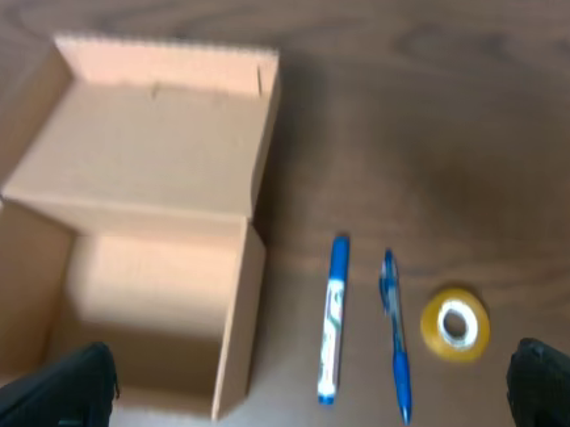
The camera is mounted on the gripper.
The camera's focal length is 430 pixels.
To push the yellow tape roll off the farther of the photo's left and right edges, which side of it do I poke, right or left? right
Seen from the wrist camera, if the yellow tape roll were carried over to a box held by the gripper, which way would the yellow tape roll move, left or right? left
